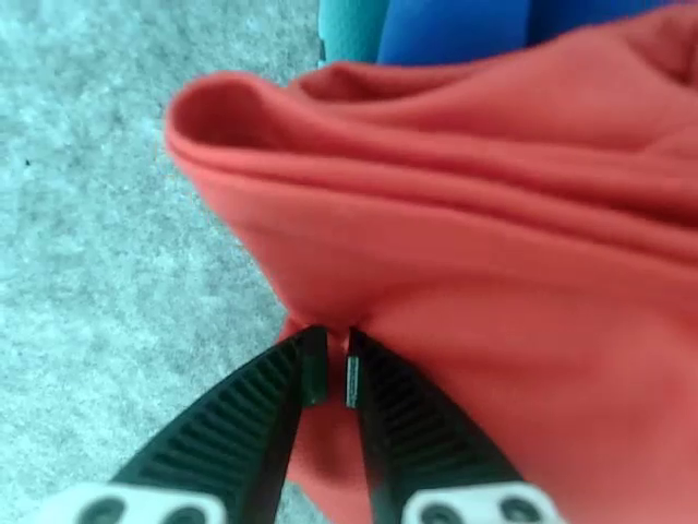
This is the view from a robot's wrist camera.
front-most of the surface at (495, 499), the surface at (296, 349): the surface at (495, 499)
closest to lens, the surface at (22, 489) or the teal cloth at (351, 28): the teal cloth at (351, 28)
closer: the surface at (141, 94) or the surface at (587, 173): the surface at (587, 173)
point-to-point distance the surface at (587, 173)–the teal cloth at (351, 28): 0.059 meters
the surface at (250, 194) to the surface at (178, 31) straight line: 0.046 meters
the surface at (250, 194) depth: 0.107 meters
